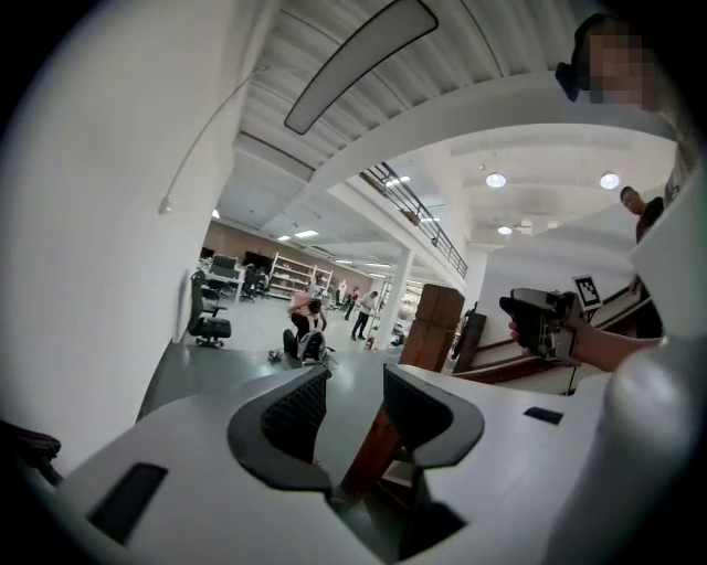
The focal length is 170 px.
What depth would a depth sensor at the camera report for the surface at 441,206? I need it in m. 5.42
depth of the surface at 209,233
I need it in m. 4.67
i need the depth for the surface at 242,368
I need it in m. 1.51
